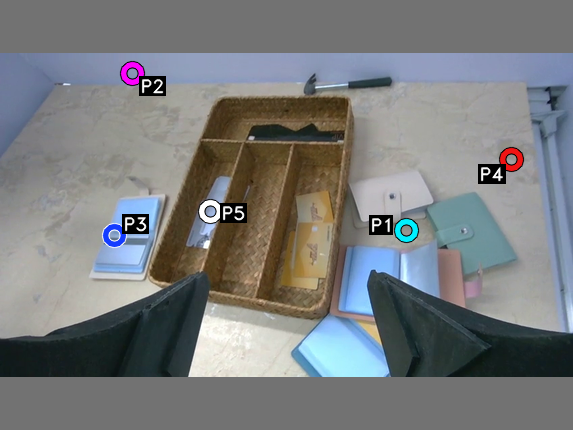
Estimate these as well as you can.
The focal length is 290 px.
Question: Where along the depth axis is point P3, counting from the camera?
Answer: 51.8 cm, roughly.

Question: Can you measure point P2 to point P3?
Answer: Around 43.4 cm.

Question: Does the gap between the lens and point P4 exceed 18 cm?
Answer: yes

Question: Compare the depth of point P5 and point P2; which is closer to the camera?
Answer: The closer one is point P5.

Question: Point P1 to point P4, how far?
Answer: Around 20.4 cm, point to point.

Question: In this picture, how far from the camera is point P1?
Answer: I'd say 42.8 cm.

